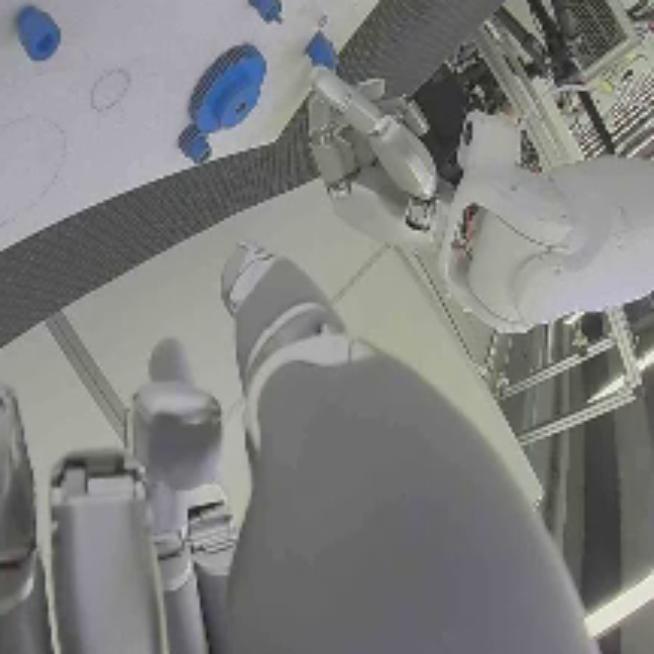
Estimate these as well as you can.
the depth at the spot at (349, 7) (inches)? 12.6 inches
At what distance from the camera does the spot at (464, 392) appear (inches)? 47.0 inches
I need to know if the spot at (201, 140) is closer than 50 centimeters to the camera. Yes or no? Yes
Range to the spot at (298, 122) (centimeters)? 47.6 centimeters
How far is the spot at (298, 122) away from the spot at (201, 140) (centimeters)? 20.2 centimeters
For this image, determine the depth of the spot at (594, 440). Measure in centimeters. 250.9 centimeters
